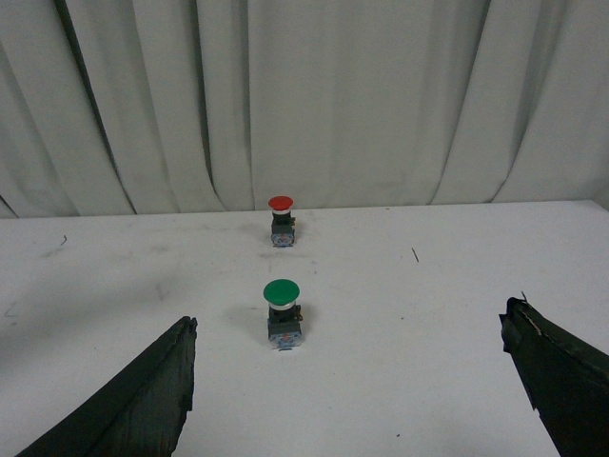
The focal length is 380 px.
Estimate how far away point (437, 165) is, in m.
0.66
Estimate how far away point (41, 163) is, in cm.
64.2
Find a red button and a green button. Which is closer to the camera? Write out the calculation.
Red button: at (280, 204), depth ≈ 57.6 cm
Green button: at (282, 292), depth ≈ 39.2 cm
Compare the depths: 39.2 < 57.6
Answer: green button
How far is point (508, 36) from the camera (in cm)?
52.6
